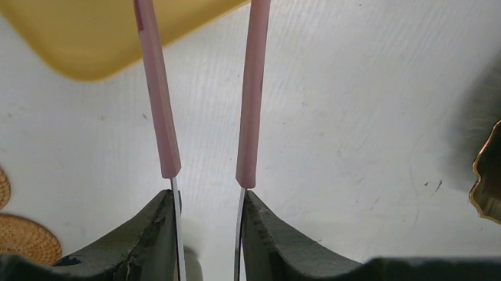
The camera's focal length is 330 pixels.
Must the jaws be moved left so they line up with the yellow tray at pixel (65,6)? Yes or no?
yes
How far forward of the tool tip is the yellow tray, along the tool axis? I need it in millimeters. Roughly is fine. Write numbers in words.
one hundred thirty-three millimetres
